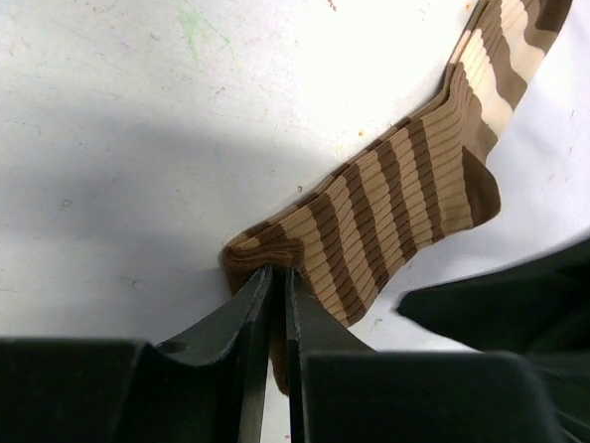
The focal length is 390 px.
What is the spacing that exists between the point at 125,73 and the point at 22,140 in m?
0.034

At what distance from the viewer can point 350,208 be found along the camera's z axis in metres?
0.186

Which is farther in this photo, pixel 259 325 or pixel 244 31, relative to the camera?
pixel 244 31

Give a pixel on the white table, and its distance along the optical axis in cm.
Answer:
(126, 138), 12.0 cm

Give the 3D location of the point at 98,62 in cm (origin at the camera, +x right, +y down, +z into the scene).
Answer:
(-5.6, -4.5, 11.1)

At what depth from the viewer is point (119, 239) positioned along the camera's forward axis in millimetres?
124

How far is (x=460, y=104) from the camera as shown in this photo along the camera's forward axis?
221mm

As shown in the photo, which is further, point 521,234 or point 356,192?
point 521,234

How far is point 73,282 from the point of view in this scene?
4.64 inches

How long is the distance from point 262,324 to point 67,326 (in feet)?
0.200

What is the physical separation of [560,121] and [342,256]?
0.280 m

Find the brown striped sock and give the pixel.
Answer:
(394,198)

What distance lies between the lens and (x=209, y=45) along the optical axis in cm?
13.0

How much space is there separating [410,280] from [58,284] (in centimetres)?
18.9

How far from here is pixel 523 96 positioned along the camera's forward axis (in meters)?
0.286

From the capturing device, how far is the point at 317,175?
0.566 feet

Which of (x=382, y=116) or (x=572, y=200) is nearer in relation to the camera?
(x=382, y=116)

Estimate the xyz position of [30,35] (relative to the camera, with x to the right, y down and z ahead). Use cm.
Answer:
(-6.8, -4.8, 10.0)

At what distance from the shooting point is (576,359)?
0.123 meters
